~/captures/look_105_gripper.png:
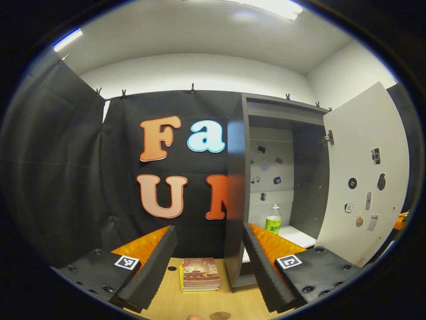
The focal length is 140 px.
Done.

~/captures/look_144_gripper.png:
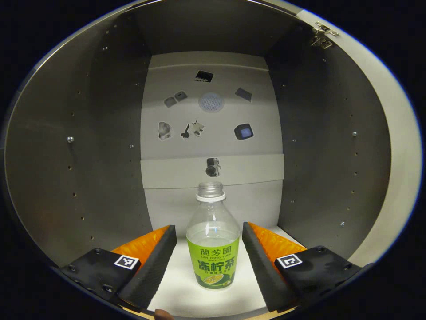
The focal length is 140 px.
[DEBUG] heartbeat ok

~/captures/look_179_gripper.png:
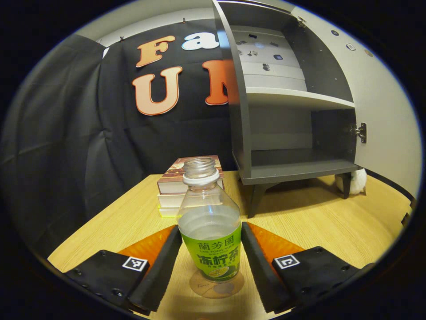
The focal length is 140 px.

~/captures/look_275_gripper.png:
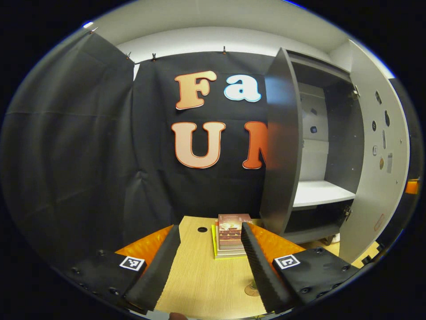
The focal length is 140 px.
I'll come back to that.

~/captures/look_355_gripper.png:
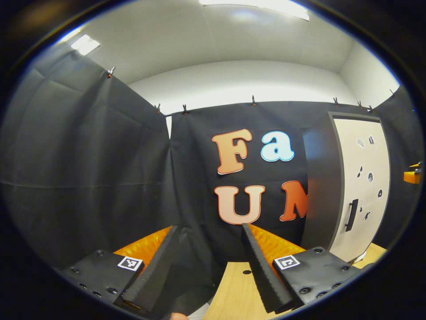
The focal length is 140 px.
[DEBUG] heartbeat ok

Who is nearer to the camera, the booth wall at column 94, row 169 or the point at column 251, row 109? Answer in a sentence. Of the point at column 251, row 109 and the booth wall at column 94, row 169, the one nearer the lens is the booth wall at column 94, row 169.
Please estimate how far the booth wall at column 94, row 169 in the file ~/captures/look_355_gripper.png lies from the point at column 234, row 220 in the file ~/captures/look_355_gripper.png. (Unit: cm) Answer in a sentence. The estimated distance from the point at column 234, row 220 in the file ~/captures/look_355_gripper.png to the booth wall at column 94, row 169 in the file ~/captures/look_355_gripper.png is 86.3 centimetres.
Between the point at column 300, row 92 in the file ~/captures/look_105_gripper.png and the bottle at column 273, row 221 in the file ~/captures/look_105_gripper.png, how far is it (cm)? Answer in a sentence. A string stretched from the bottle at column 273, row 221 in the file ~/captures/look_105_gripper.png to the point at column 300, row 92 in the file ~/captures/look_105_gripper.png would measure 191.0 centimetres.
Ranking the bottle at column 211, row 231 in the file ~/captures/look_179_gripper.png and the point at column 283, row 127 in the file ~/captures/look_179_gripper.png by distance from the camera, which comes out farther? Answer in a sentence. Of the two, the bottle at column 211, row 231 in the file ~/captures/look_179_gripper.png and the point at column 283, row 127 in the file ~/captures/look_179_gripper.png, the farther is the point at column 283, row 127 in the file ~/captures/look_179_gripper.png.
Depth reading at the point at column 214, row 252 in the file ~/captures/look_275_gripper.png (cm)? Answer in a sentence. The distance between the camera and the point at column 214, row 252 in the file ~/captures/look_275_gripper.png comes out to 52.8 centimetres.
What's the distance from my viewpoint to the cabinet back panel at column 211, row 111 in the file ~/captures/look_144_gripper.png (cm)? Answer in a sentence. The distance between the lens and the cabinet back panel at column 211, row 111 in the file ~/captures/look_144_gripper.png is 33.6 centimetres.
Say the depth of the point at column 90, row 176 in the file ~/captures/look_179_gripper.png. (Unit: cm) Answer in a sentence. The point at column 90, row 176 in the file ~/captures/look_179_gripper.png appears at a camera distance of 57.3 centimetres.
